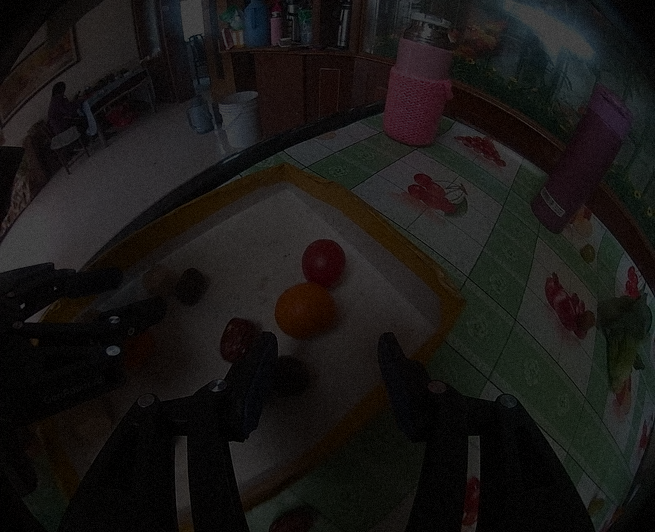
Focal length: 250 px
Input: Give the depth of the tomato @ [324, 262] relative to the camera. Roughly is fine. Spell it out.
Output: Sixteen centimetres.
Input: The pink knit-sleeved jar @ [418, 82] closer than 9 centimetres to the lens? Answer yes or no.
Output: No.
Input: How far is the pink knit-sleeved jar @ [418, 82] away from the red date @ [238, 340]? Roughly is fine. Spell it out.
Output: Thirty-one centimetres.
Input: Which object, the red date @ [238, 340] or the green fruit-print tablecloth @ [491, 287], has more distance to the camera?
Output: The green fruit-print tablecloth.
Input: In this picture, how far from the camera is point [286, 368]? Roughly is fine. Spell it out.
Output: Thirteen centimetres.
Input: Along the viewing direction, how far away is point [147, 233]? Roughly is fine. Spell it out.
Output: Sixteen centimetres.
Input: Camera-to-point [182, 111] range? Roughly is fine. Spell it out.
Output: Two hundred twenty centimetres.
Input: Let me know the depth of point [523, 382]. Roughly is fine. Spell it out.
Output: Fourteen centimetres.
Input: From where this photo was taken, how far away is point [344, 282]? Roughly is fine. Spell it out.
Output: Eighteen centimetres.
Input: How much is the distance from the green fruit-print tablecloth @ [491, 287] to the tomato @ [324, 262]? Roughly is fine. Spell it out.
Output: Fifteen centimetres.
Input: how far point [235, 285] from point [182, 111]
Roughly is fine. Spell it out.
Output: Three hundred twenty-seven centimetres.
